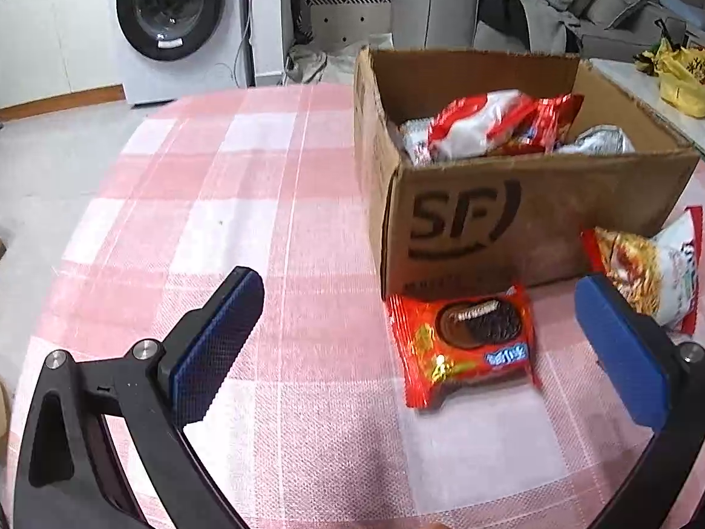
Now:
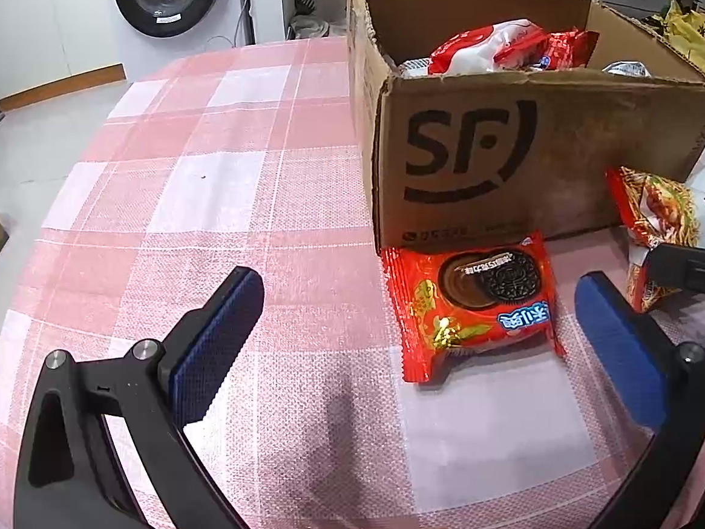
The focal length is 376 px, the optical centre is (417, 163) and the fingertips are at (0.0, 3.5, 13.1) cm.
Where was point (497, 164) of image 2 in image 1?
[487, 230]
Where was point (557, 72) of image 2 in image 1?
[540, 154]
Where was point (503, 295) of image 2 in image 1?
[489, 337]
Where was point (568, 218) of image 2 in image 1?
[548, 268]
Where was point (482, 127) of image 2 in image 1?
[475, 202]
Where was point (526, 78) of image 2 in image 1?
[513, 163]
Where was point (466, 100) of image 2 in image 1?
[462, 183]
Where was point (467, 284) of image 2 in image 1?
[459, 328]
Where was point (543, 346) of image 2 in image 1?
[523, 379]
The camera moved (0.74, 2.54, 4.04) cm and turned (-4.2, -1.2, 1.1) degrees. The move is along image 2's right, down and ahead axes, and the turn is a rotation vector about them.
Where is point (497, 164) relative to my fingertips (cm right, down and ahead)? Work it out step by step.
In image 1: (487, 230)
Lens distortion: small
With the camera's turn undone = (487, 230) rotated by (4.2, 1.2, -1.1) degrees = (495, 201)
Disparity in y = 201 - 164 = 37 px
Pixels from centre = 201 - 163 = 38 px
Depth = (focal length * move down - pixels from centre * move ahead) / disparity = (376 * 2.54 - 38 * 4.04) / 37 = (955.04 - 153.52) / 37 = 801.52 / 37 = 21.7 cm
Right of the camera = (x - centre x) * depth / focal length = (497 - 417) * 21.7 / 376 = 4.6 cm
Down from the camera = (y - centre y) * depth / focal length = (164 - 163) * 21.7 / 376 = 0.1 cm
Offset = (right, down, depth) - fingertips = (4.6, 0.1, 21.7) - (0.0, 3.5, 13.1) = (4.6, -3.4, 8.6) cm
Between the fingers? no
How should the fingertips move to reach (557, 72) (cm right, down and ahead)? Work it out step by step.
In image 1: (540, 154)
Lens distortion: too large to triangulate
Estimated depth ~ 18.8 cm
Right of the camera ~ 7.5 cm
Down from the camera ~ -4.9 cm
Offset = (right, down, depth) - fingertips = (7.5, -4.9, 18.8) - (0.0, 3.5, 13.1) = (7.5, -8.4, 5.7) cm
Between the fingers? no
